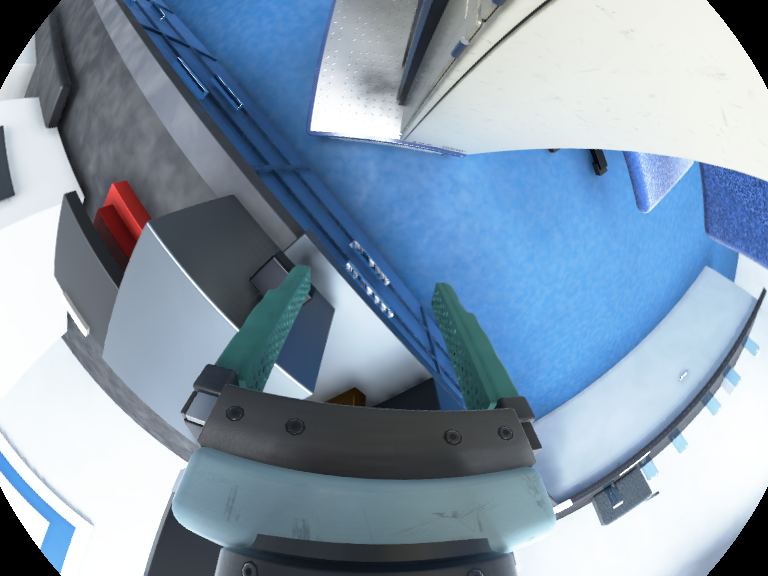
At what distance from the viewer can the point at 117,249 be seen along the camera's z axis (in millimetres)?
200

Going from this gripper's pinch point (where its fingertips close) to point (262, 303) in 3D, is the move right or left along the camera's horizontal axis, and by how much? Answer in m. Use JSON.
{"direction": "left", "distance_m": 0.049}

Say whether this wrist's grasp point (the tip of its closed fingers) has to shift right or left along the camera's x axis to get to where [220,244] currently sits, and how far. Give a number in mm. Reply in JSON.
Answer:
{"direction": "left", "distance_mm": 113}

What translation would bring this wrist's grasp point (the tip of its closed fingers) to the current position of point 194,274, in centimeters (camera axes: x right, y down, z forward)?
(-10.7, -0.7, -3.9)

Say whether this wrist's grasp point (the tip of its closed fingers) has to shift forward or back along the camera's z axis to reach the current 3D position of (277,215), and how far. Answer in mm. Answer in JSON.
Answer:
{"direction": "forward", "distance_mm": 60}

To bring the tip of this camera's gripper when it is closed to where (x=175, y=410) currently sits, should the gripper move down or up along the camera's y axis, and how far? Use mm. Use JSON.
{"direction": "down", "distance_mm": 127}

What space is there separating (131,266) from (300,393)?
152mm

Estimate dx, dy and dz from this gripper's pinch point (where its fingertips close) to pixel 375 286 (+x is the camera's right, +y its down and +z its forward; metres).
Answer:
(-0.019, -0.003, 0.645)

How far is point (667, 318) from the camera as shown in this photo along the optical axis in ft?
4.610

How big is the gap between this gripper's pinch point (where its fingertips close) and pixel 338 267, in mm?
100

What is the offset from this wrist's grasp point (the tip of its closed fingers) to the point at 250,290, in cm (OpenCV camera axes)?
(-8.8, 0.3, 0.2)

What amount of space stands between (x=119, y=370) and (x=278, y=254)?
24.3cm

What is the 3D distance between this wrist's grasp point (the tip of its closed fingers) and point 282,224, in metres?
0.125

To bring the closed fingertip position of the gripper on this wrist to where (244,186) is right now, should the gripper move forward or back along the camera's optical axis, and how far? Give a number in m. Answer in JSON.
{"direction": "forward", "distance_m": 0.045}

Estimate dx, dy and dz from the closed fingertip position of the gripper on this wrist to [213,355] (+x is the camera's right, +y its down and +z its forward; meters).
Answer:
(-0.111, 0.048, -0.018)

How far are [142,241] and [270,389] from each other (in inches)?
5.28

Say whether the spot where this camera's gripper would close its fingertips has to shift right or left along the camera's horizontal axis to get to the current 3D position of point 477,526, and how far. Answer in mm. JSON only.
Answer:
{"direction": "right", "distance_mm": 25}

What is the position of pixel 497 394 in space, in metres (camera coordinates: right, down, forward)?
(0.040, 0.038, 0.081)

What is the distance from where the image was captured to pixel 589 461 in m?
1.230

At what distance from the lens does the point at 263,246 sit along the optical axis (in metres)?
0.215
